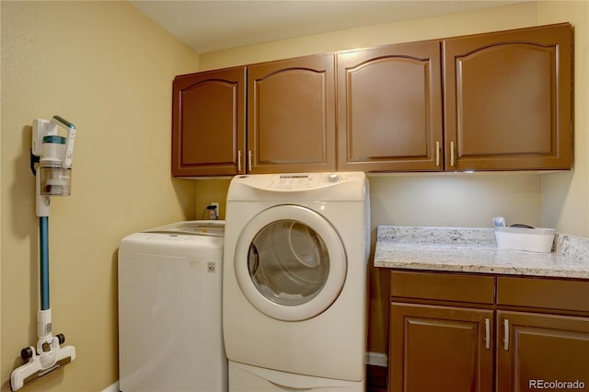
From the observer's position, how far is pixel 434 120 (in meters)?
1.62

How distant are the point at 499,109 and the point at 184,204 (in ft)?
7.18

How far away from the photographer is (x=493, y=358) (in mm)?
1279

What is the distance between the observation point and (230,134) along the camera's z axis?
197 cm

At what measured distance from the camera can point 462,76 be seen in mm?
1588

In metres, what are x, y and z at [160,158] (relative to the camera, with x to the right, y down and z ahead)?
(-0.95, -0.26, 2.03)

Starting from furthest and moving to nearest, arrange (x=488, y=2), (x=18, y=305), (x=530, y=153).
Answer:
(x=488, y=2)
(x=530, y=153)
(x=18, y=305)

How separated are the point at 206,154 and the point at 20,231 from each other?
3.50 feet

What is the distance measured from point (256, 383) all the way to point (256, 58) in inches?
87.9

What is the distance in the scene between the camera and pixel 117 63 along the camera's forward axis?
1681mm

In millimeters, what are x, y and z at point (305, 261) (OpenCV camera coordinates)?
(55, 341, 1487)

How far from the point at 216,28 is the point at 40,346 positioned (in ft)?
6.92

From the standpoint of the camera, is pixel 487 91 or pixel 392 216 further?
pixel 392 216

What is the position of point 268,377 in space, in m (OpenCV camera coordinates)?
(-0.13, 0.92, 1.45)

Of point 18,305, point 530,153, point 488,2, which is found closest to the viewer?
point 18,305

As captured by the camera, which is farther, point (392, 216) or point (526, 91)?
point (392, 216)

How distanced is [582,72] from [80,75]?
2.51m

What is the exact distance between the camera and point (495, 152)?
61.1 inches

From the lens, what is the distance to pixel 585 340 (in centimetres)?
118

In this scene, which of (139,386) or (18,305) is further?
(139,386)

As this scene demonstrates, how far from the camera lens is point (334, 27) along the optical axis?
2.08 m

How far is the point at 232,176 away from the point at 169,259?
743 mm

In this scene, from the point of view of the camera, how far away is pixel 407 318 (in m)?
1.38
